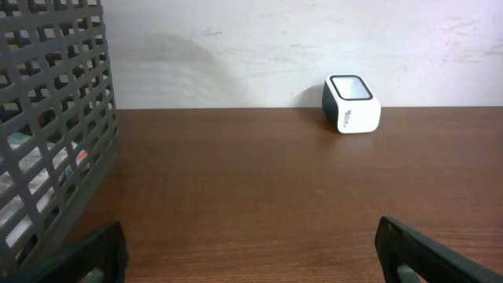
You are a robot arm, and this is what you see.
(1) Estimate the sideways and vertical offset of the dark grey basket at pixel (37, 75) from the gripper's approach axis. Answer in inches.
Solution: Left 7.7 inches, then up 1.0 inches
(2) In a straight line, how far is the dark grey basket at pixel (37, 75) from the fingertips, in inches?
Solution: Roughly 10.0 inches
